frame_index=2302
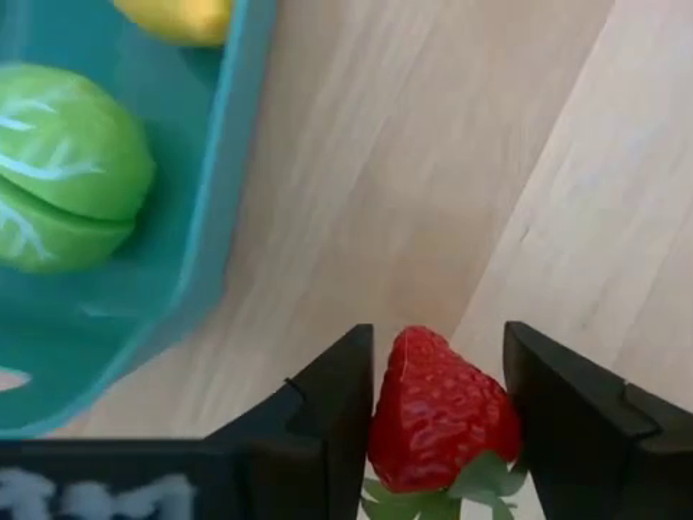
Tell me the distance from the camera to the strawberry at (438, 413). 8.4 centimeters.
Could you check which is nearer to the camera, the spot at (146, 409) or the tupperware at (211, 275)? It's the tupperware at (211, 275).
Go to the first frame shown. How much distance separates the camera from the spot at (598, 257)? Roughly 13.3 centimeters.
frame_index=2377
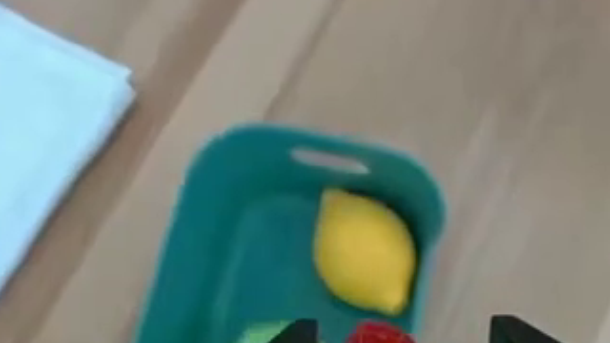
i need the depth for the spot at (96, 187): Its depth is about 31.4 centimeters.
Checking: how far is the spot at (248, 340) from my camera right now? Somewhere near 24.7 centimeters.
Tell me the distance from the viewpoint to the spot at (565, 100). Approximately 31.1 centimeters.
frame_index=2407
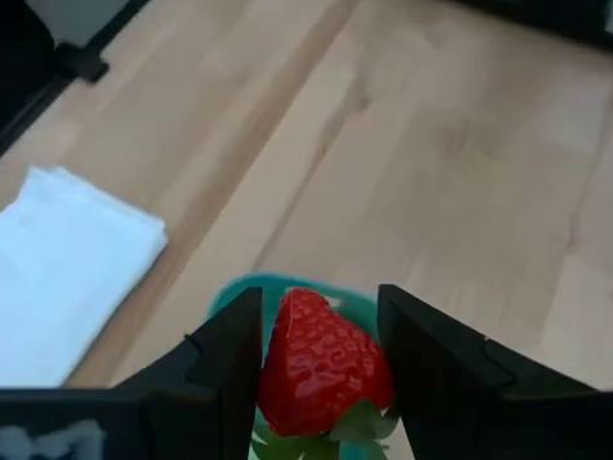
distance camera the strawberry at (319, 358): I'd estimate 8.6 centimeters.
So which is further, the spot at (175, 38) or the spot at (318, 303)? The spot at (175, 38) lies farther out.
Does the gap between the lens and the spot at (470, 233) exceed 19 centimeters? Yep
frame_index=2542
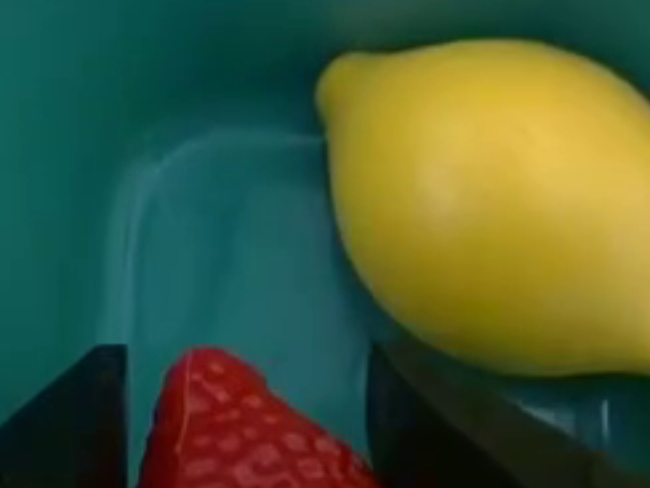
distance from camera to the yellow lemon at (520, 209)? It's roughly 11.0 centimeters from the lens.
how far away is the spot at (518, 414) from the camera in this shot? The depth is 8.7 centimeters.
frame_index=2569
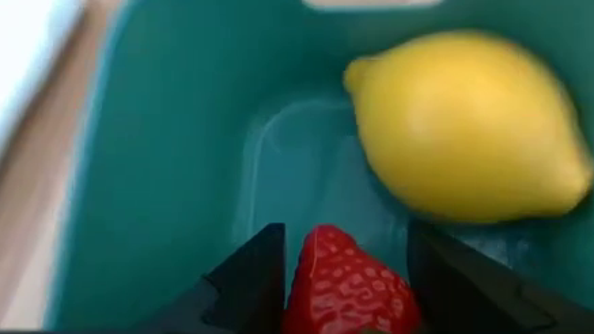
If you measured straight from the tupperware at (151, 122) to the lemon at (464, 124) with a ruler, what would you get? Somewhere around 6.9 centimeters.
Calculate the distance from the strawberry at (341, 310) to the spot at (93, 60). I get 13.3 centimeters.
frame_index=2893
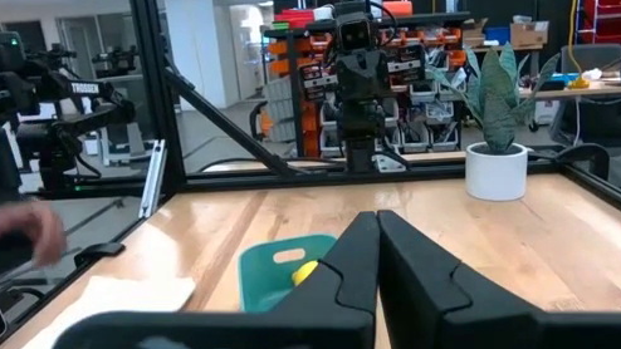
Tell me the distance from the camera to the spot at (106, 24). About 469.6 centimeters from the camera.
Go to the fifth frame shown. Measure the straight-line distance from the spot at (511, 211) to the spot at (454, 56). Straight line: 3.5 centimeters.
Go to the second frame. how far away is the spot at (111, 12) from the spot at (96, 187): 9.8 centimeters
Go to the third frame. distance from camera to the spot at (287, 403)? It's roughly 8.3 centimeters from the lens.
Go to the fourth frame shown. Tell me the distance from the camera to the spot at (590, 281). 11.0 centimeters from the camera.
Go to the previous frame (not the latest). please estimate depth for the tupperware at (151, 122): Approximately 10.2 centimeters.
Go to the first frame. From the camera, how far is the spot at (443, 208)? Its depth is about 14.1 centimeters.
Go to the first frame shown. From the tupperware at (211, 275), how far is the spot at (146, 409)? approx 5.7 centimeters
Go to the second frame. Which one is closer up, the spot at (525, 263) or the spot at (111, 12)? The nearer one is the spot at (525, 263).
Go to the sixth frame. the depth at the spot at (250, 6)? About 495.3 centimeters.
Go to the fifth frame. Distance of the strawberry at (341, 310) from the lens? Close to 8.7 centimeters.
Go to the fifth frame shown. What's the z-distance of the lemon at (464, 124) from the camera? That's 9.0 centimeters.
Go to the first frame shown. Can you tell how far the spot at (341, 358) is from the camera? Roughly 8.3 centimeters from the viewpoint.
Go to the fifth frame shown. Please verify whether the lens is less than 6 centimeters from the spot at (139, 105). Nope
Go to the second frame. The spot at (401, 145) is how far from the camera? About 30.9 centimeters.
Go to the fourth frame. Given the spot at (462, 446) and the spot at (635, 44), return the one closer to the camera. The spot at (462, 446) is closer.
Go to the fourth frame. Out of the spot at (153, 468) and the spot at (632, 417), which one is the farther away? The spot at (632, 417) is further.
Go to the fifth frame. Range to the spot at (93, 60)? Approximately 16.4 centimeters.
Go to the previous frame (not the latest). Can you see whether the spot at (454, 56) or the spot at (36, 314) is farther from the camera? The spot at (36, 314) is the farther one.
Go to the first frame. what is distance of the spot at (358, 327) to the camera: It's 10.1 centimeters away.
